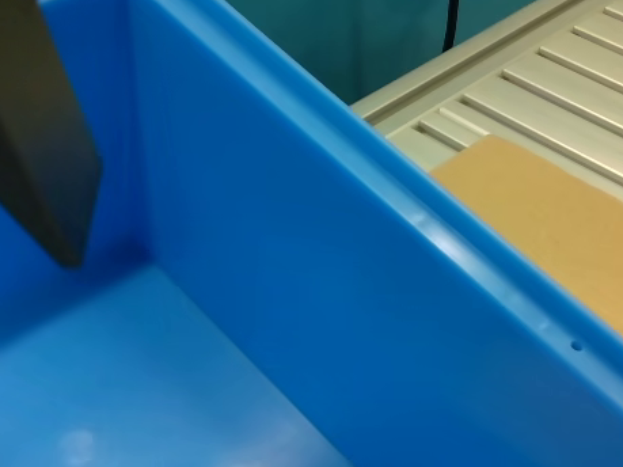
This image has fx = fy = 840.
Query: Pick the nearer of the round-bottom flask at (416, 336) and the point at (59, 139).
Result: no round-bottom flask in view
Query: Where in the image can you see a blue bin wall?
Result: (462, 345)
